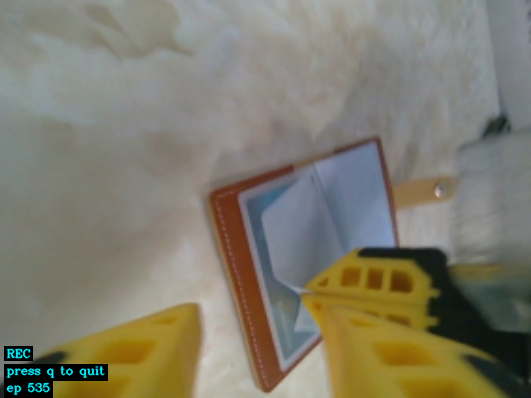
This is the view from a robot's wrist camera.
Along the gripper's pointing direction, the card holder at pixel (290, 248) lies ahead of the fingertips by 76 mm.
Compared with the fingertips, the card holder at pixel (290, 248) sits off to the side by 15 mm right.
